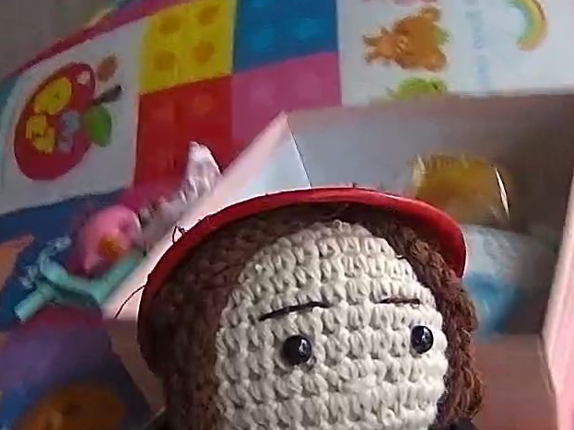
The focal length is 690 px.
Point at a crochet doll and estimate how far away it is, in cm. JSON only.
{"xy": [305, 329], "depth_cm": 11.4}
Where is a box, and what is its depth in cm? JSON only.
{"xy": [545, 142], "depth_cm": 35.9}
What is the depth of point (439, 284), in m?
0.123
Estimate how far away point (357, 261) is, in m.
0.120
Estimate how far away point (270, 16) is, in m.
0.593
